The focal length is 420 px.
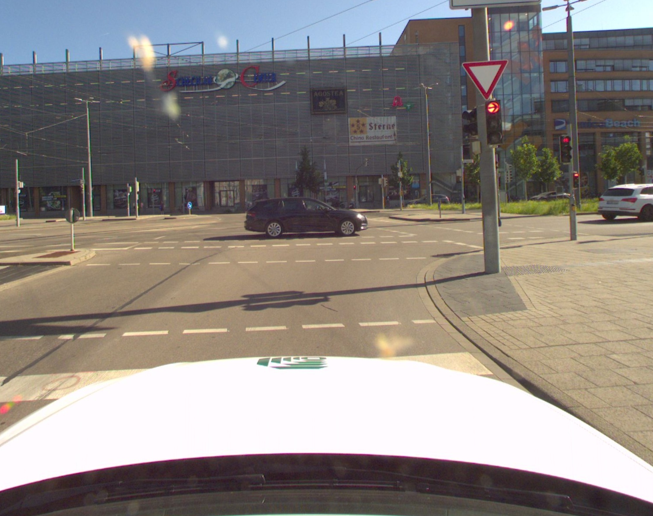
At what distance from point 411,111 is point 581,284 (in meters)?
58.6

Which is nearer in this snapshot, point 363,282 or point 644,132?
point 363,282

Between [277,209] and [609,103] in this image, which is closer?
[277,209]

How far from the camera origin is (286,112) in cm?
6005

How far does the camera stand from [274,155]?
60870 mm

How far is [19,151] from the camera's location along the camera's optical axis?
5940cm

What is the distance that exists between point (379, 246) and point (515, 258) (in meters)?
3.89

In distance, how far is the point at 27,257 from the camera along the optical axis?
32.7 feet

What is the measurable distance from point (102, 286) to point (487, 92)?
783 centimetres

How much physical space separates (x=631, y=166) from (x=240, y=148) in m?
46.7

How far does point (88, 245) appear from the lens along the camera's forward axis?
43.5 feet

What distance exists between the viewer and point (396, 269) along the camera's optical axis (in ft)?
29.9

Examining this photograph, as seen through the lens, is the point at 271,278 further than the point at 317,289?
Yes

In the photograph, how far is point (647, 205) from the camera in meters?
19.7

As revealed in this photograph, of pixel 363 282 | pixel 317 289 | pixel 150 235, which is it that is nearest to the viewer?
pixel 317 289

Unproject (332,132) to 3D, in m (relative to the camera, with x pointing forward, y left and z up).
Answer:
(60.82, -0.74, 18.18)

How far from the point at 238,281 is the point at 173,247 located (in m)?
5.75

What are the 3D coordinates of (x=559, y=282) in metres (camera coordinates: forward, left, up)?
(7.23, -3.64, -0.34)

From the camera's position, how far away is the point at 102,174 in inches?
2364

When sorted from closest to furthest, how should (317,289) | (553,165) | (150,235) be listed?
(317,289) → (150,235) → (553,165)

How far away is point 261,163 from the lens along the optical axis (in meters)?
61.0

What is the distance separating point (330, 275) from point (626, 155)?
49513mm

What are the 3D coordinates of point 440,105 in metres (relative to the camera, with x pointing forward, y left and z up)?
(63.13, -16.87, 22.62)
